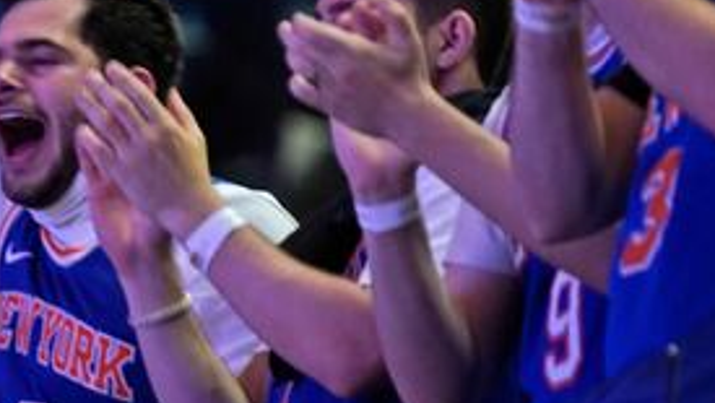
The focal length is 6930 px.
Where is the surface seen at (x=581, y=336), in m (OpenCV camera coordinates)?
(0.26, 0.16, 8.17)

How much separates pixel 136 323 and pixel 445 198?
462mm

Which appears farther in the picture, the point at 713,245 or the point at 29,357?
the point at 29,357

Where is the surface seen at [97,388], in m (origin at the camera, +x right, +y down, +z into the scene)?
(-0.37, 0.27, 9.99)

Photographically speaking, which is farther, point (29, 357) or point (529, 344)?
point (29, 357)

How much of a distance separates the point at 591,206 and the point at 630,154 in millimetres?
256

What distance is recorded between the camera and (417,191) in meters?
8.66

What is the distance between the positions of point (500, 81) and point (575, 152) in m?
1.86

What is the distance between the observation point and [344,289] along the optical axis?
28.1 ft

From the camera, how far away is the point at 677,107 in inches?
299

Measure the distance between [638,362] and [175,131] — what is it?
1523 millimetres

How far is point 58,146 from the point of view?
33.2ft

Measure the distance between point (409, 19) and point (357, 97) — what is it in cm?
21

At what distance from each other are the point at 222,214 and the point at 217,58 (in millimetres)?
8488

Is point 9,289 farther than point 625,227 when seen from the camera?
Yes

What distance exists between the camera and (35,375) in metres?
10.2

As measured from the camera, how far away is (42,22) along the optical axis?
33.7 feet

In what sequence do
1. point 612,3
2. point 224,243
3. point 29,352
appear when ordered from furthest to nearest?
point 29,352, point 224,243, point 612,3

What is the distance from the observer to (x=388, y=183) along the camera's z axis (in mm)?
8136

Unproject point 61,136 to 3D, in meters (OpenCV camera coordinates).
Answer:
(-0.43, -0.09, 10.11)

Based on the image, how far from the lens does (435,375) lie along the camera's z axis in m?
8.25

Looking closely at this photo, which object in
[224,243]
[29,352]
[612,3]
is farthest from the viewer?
[29,352]

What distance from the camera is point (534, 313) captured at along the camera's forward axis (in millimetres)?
8477
